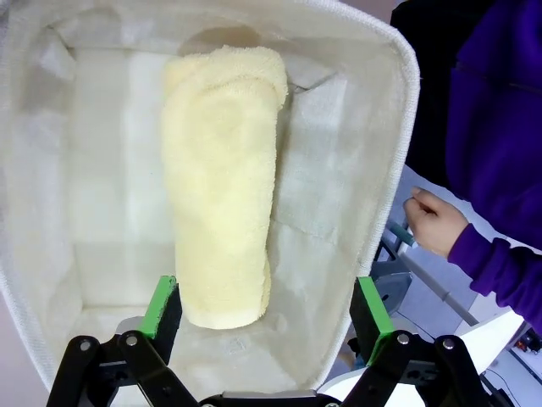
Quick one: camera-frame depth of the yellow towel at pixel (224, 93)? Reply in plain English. Looking through the camera, the yellow towel at pixel (224, 93) is about 16.4 cm away.
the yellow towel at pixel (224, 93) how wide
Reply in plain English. A grasp on the yellow towel at pixel (224, 93) requires a jaw opening of about 7.4 cm.
